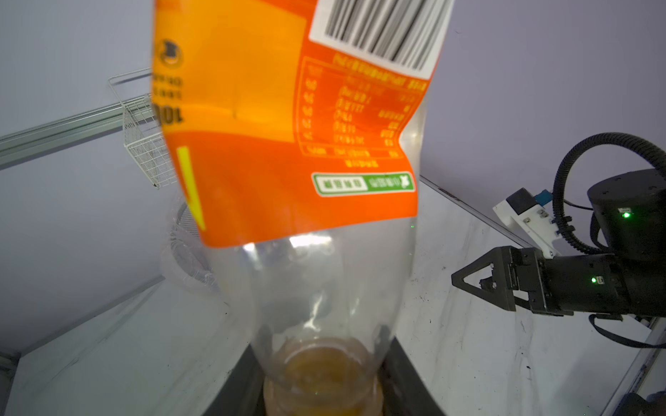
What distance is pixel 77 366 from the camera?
1.661 feet

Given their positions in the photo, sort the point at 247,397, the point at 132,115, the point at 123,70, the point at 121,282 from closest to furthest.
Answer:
the point at 247,397
the point at 123,70
the point at 132,115
the point at 121,282

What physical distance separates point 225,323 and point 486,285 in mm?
520

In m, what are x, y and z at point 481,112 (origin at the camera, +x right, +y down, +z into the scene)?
(0.379, -0.229, 0.627)

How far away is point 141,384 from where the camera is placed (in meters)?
0.476

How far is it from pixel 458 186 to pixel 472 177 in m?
0.061

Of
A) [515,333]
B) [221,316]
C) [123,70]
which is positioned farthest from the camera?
[221,316]

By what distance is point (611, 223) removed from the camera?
233mm

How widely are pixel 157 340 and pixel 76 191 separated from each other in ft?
1.110

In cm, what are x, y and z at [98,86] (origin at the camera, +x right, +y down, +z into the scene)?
(-40.8, -19.8, 40.1)

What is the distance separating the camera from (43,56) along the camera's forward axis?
13.77 inches

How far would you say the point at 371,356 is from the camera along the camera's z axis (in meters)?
0.073

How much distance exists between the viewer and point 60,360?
1.700 ft

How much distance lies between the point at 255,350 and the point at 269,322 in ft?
0.033

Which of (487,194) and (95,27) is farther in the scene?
(487,194)

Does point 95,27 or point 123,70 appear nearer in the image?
point 95,27

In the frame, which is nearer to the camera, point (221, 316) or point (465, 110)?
point (221, 316)

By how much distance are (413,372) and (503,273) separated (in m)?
0.279

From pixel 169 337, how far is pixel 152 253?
0.689ft

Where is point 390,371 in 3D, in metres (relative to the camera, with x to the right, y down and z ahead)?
(0.017, 0.046, 0.075)

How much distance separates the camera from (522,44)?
1.644ft

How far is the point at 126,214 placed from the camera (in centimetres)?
53.5

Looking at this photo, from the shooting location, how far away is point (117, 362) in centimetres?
50.6
